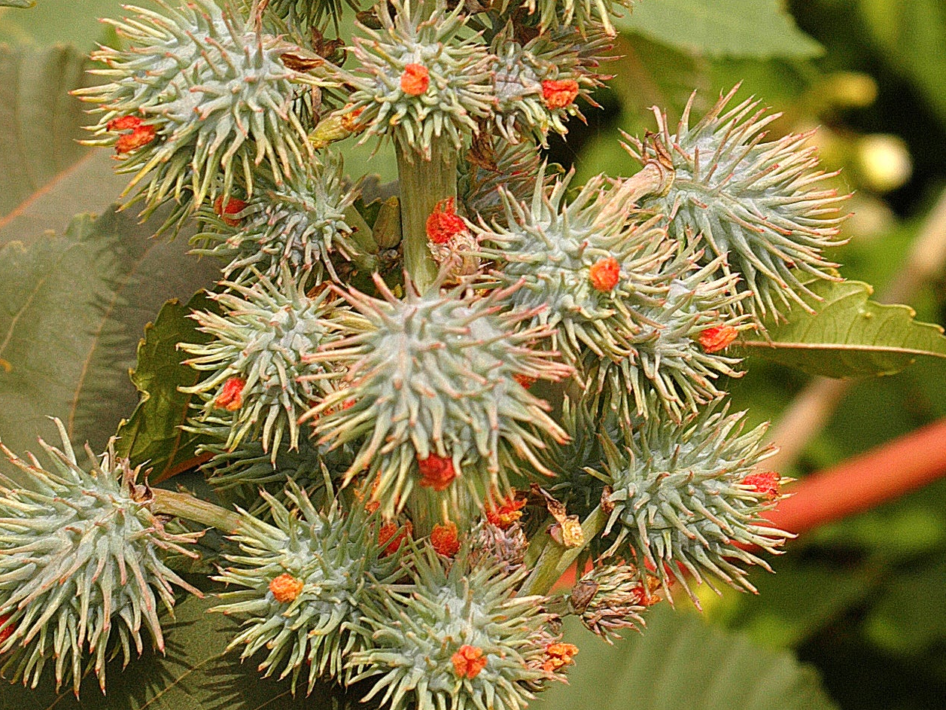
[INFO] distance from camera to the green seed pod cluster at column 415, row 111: 0.24 m.
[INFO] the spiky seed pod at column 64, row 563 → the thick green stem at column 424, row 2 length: 0.07 m.
